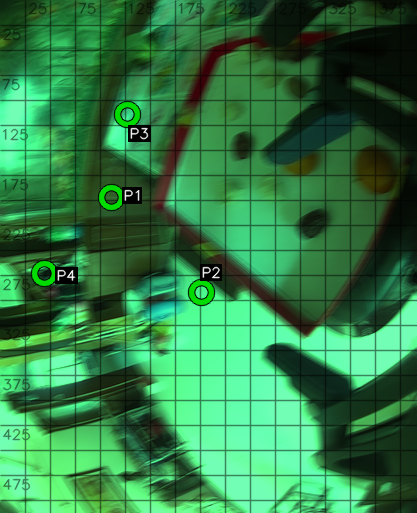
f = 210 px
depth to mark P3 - 1.5ft
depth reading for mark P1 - 4.2ft
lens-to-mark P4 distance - 4.2ft
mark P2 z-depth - 4.9ft
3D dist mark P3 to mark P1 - 3.0ft
